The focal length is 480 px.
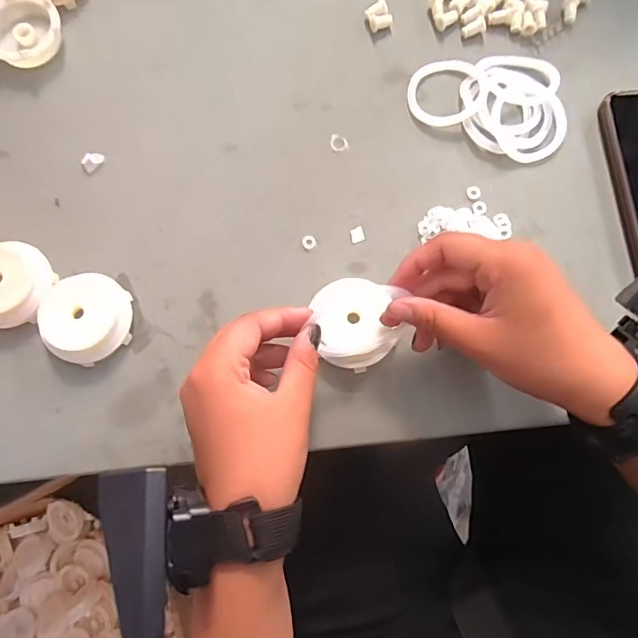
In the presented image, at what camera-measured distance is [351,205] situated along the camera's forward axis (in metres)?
0.34

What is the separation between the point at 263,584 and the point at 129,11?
41.8 cm

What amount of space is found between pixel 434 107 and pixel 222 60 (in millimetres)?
163

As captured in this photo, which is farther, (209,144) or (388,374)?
(209,144)

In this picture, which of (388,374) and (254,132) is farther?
(254,132)

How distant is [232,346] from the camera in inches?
9.28

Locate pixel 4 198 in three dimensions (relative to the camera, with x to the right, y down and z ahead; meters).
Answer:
(-0.225, -0.086, 0.349)

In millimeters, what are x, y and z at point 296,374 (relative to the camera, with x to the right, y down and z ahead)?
(-12, 29, 252)

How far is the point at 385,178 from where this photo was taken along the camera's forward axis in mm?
350

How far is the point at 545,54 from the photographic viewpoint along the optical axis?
0.38 meters

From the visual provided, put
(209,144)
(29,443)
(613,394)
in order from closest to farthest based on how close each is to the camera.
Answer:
(613,394), (29,443), (209,144)

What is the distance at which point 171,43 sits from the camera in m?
0.38

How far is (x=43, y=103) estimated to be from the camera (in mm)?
369

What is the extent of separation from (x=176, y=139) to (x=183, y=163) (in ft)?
0.07

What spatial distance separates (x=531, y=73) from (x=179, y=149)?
0.26 metres

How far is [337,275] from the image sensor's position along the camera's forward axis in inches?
13.02

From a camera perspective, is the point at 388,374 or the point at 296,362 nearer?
the point at 296,362

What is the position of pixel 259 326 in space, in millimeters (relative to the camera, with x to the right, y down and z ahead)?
(-31, 5, 251)

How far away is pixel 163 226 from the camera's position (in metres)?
0.34

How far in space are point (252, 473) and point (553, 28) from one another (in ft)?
1.30

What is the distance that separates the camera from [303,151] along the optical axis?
35.4 centimetres

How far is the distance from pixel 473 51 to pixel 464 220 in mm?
142

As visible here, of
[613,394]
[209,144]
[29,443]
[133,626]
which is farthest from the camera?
[209,144]
